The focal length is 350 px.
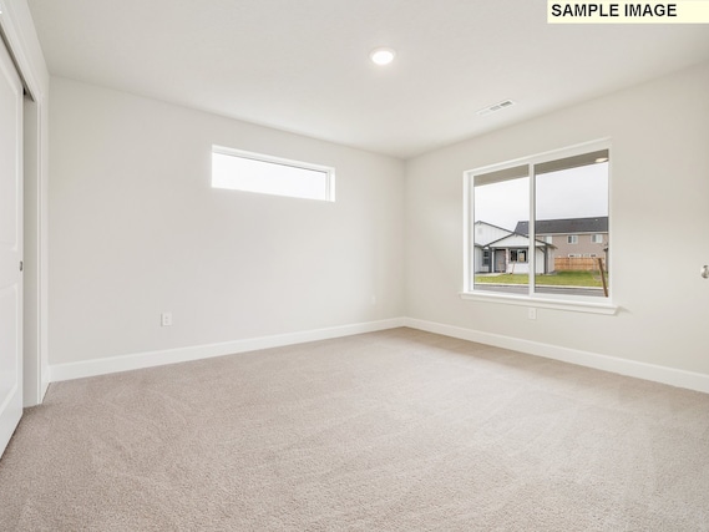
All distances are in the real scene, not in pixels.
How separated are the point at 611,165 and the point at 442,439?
2878mm

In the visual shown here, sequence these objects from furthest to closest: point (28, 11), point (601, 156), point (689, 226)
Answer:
1. point (601, 156)
2. point (689, 226)
3. point (28, 11)

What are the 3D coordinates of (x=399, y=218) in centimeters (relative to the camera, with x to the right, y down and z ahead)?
(65, -70, 522)

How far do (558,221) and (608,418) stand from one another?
6.91 ft

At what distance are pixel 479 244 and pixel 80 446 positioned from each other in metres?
4.28

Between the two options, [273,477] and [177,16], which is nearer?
[273,477]

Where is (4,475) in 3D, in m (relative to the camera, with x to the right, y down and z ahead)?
(-1.58, 0.94, 1.54)

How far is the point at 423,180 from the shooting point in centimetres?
498

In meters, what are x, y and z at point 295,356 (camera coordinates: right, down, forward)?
(-0.60, 0.92, 3.57)

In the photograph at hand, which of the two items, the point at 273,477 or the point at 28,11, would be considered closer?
the point at 273,477

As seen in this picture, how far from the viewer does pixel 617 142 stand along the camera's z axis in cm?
317

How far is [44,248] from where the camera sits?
2372 mm

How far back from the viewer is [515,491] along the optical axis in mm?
1536

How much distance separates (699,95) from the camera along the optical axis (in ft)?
8.95

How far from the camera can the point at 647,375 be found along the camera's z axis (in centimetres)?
299

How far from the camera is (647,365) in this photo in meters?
3.00

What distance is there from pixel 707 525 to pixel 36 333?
3.51 metres

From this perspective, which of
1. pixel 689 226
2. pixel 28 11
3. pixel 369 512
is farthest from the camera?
pixel 689 226

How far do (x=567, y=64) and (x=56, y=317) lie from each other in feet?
14.6

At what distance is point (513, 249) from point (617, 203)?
3.78ft

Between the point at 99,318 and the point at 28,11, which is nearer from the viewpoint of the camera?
the point at 28,11

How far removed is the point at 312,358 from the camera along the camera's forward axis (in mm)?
3535

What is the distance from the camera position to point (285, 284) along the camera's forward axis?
4.07 metres
